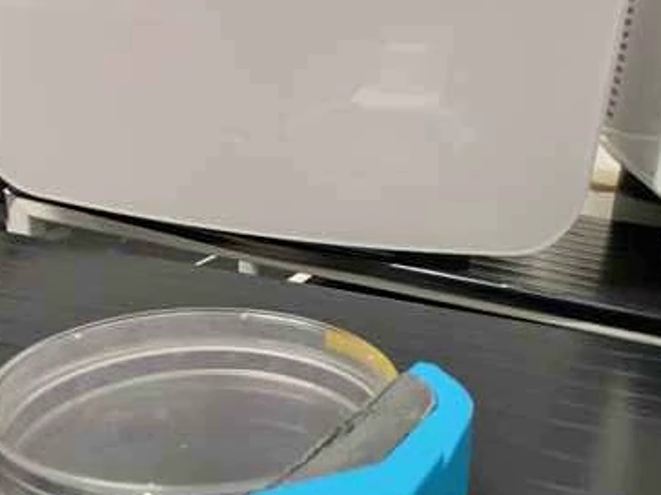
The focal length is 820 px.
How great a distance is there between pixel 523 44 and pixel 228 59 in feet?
0.397

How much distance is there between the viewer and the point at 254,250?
0.387m

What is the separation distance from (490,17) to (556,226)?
0.289ft

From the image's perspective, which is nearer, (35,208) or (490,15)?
(490,15)

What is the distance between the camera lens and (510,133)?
0.333 meters

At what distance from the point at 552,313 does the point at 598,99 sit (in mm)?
88

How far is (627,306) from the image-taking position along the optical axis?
31.8 centimetres

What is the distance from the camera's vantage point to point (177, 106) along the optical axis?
0.368 meters

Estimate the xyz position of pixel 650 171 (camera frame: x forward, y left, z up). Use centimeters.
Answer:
(33.0, -13.2, 3.2)

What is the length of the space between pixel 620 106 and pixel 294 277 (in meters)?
0.183

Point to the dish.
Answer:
[159,417]

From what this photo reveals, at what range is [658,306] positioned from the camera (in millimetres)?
318

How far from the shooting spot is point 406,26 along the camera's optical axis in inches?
12.98

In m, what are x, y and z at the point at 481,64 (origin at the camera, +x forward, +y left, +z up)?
(0.327, -0.060, 0.072)

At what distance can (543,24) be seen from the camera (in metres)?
0.316

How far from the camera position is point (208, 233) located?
1.293ft
